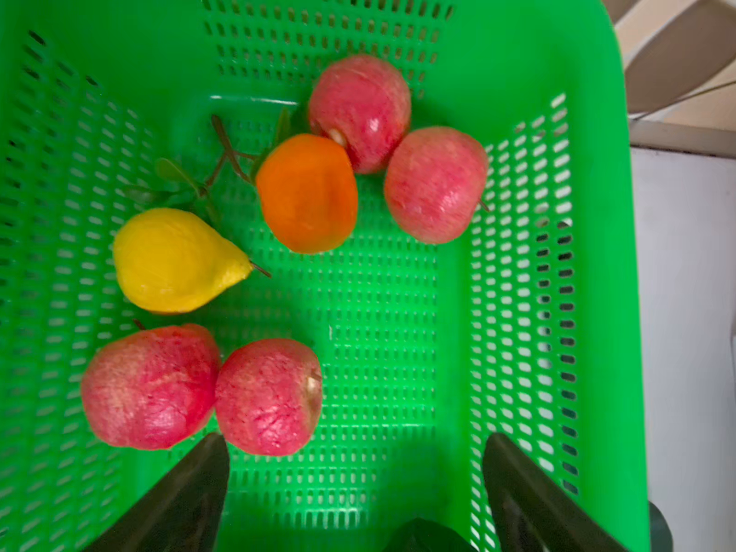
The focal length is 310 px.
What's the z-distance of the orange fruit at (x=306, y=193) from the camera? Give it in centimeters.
15.1 cm

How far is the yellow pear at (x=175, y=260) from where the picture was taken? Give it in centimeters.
14.7 cm

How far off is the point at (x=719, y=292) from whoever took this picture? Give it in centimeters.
25.5 cm

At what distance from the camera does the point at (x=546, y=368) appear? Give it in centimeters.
15.1 cm

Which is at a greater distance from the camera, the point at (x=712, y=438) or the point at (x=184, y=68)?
the point at (x=712, y=438)

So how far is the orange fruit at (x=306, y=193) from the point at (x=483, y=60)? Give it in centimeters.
12.4 cm

